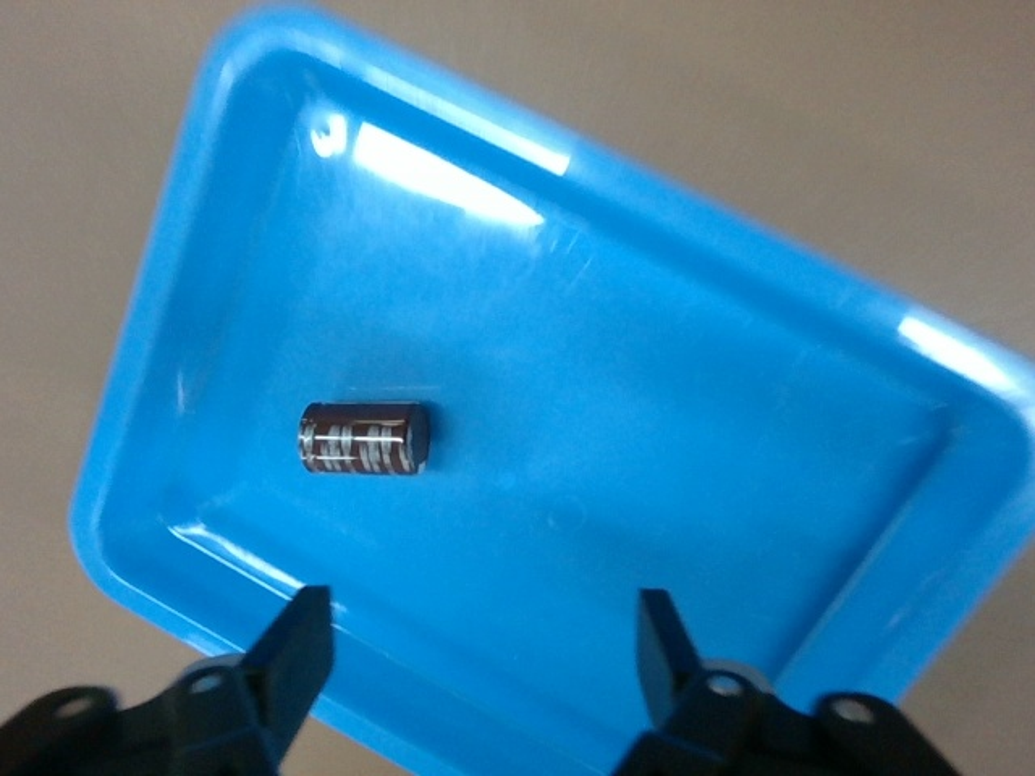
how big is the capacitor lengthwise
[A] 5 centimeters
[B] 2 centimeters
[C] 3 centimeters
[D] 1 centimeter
A
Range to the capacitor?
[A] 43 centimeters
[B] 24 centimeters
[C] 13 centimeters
B
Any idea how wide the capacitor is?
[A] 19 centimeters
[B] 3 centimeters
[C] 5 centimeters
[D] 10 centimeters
B
